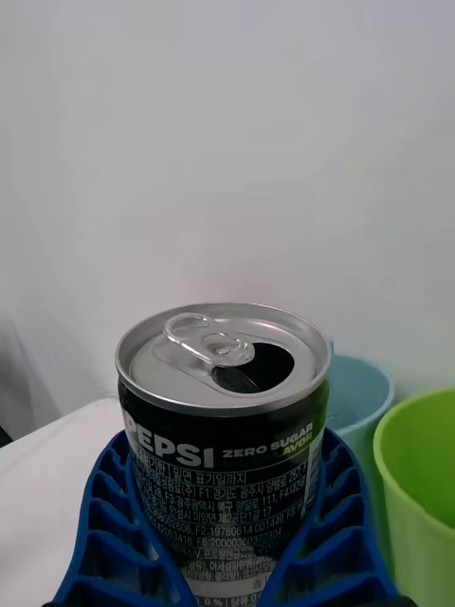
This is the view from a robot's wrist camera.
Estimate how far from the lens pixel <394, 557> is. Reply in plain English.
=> The camera is separated from pixel <394, 557> by 23.8 centimetres.
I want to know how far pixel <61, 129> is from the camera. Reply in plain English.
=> Pixel <61, 129> has a depth from the camera of 69.7 centimetres.
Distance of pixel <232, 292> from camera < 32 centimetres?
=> nope
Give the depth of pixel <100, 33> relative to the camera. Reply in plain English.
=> The estimated depth of pixel <100, 33> from the camera is 53.5 centimetres.
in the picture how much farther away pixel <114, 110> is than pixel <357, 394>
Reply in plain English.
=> Compared with pixel <357, 394>, pixel <114, 110> is farther from the lens by 19.1 centimetres.
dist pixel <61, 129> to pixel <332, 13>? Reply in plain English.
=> Measured in 3D, the distance from pixel <61, 129> to pixel <332, 13> is 56.3 centimetres.
